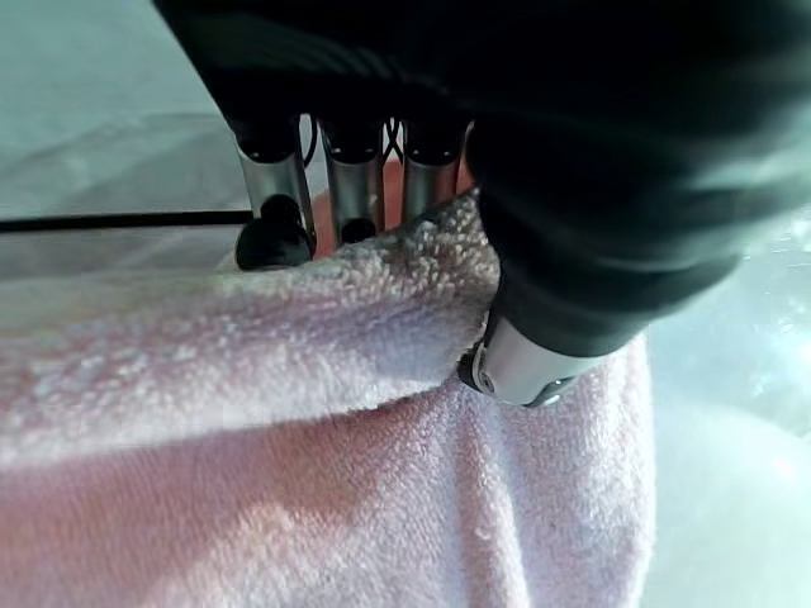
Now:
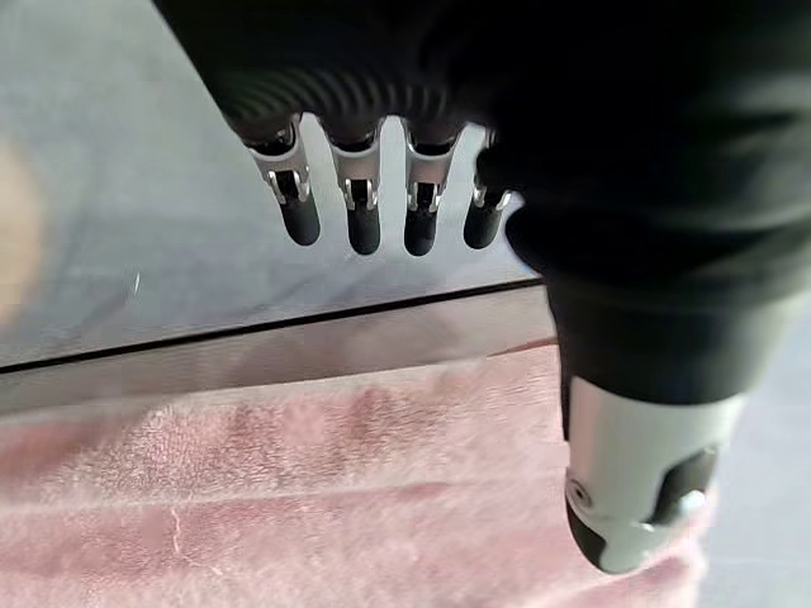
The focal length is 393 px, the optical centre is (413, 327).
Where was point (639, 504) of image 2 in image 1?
moved
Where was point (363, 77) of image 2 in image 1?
on the gripper
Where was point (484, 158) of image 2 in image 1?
on the gripper
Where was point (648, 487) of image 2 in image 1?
moved
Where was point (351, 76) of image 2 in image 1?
on the gripper
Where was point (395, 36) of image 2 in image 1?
on the gripper
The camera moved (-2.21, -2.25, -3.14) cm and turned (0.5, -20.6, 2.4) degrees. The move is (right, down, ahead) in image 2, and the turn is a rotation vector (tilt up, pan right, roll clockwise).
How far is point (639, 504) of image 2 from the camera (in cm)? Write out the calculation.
Match in image 1: it moved, so can't triangulate
Depth ≈ 9.0 cm
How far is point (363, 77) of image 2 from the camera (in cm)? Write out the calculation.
Match in image 1: it moves with the camera, so can't triangulate
Depth ≈ 6.6 cm
